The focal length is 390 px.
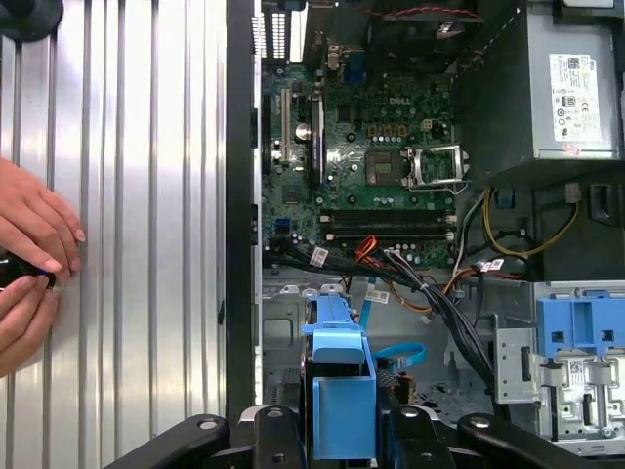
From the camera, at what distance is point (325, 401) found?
0.128 meters

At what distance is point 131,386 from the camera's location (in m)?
0.447

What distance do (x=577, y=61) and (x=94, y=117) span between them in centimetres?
50.9

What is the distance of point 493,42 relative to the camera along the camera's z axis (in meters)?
0.394

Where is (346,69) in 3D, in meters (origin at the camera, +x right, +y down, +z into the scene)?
(0.043, -0.200, 0.457)

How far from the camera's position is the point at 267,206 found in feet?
1.479

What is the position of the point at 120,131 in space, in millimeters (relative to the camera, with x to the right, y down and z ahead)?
(-227, -129, 461)

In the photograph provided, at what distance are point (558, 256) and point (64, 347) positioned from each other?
22.57 inches

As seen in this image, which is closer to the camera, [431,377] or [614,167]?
[614,167]

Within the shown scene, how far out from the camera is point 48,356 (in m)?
0.447

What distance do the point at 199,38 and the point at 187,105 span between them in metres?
0.086

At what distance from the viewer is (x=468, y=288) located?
43.6cm

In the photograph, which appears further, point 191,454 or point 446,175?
point 446,175

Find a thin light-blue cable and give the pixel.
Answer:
(399,355)

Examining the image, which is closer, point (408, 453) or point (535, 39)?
point (408, 453)

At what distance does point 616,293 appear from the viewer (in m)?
0.320

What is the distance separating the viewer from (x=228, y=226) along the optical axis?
11.46 inches

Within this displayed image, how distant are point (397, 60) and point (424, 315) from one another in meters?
0.291
